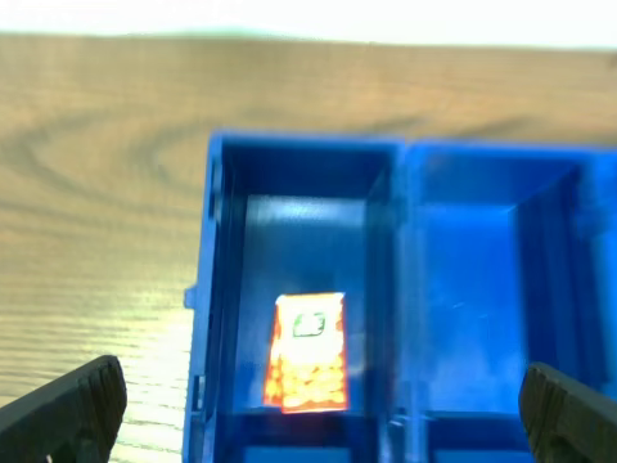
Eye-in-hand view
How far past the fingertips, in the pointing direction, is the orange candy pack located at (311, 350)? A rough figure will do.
about 9 centimeters
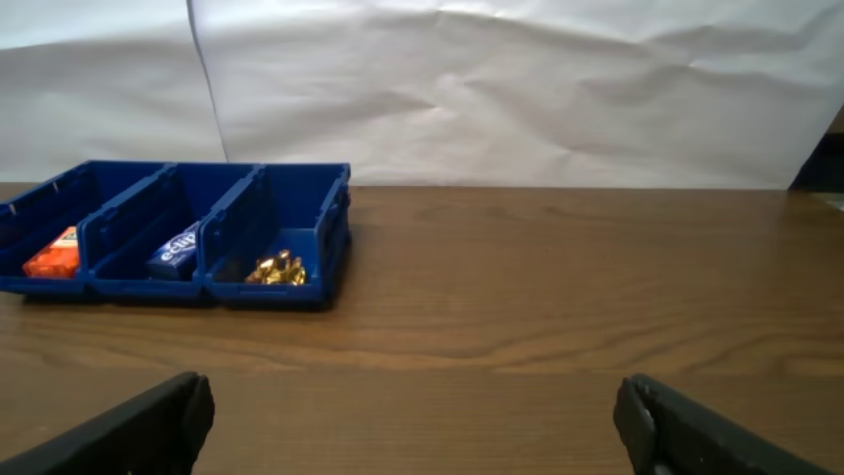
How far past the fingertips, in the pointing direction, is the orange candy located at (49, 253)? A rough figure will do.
about 25 centimeters
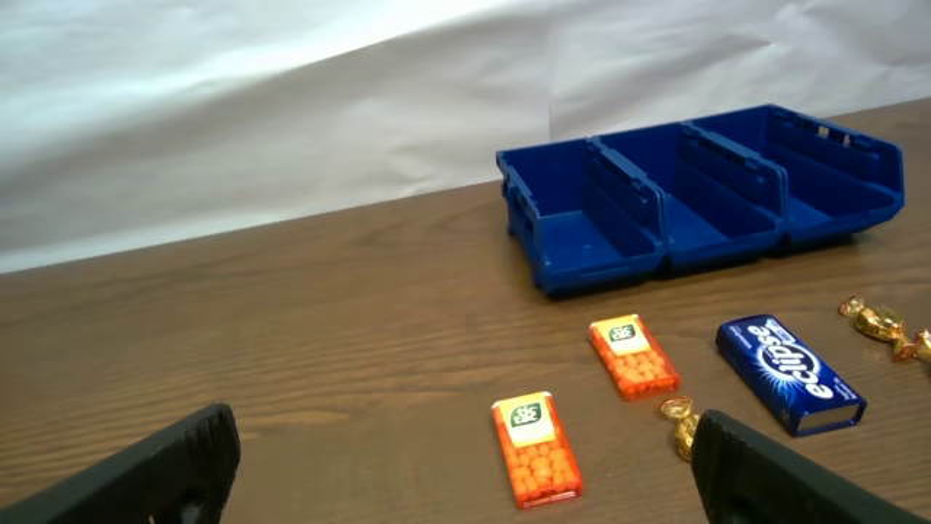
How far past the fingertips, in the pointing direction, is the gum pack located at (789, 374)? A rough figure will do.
about 15 centimeters
